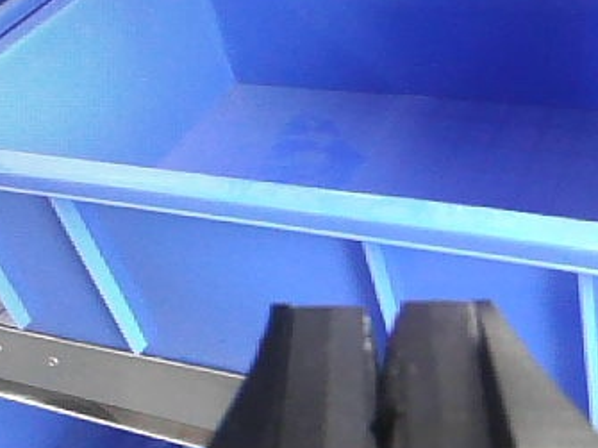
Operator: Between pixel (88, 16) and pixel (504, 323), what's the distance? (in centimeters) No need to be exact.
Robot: The distance is about 61 centimeters.
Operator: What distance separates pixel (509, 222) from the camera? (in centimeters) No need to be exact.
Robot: Its depth is about 37 centimeters.
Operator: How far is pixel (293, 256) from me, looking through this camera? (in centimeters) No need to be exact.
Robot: About 44 centimeters from the camera.
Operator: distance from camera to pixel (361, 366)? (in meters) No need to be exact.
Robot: Somewhere near 0.10 meters.
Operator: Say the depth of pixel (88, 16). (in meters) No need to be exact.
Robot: Approximately 0.66 meters.
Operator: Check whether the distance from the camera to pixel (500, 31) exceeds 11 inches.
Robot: yes
